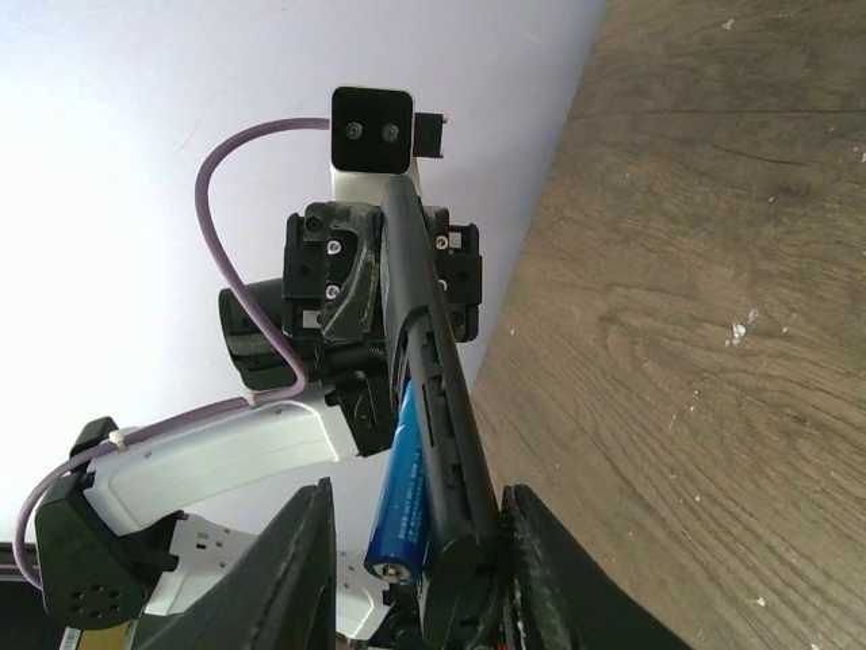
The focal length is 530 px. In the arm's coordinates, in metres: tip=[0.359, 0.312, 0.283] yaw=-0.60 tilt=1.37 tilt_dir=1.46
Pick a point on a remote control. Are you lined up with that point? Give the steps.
Remote control: at (426, 366)
Going straight down, the gripper lands at: (439, 515)
Offset right in the picture ~ 0.006 m, after correcting for the viewing angle (in raw pixels, the point is left of the landing spot)
Offset up in the picture ~ 0.026 m
Picture right, in the arm's axes = (cos(yaw), sin(yaw)) = (cos(-0.60), sin(-0.60)) = (0.825, -0.565)
Picture up, in the arm's axes = (-sin(yaw), cos(yaw)) = (0.565, 0.825)
Move = offset right * picture right + offset up * picture up = 0.006 * (0.825, -0.565) + 0.026 * (0.565, 0.825) = (0.020, 0.018) m
Target = tip + move = (0.359, 0.312) + (0.020, 0.018) = (0.379, 0.330) m
Length of the move = sqrt(0.020**2 + 0.018**2) = 0.027 m
Lined up (within 0.02 m)? 0.027 >= 0.02, so no
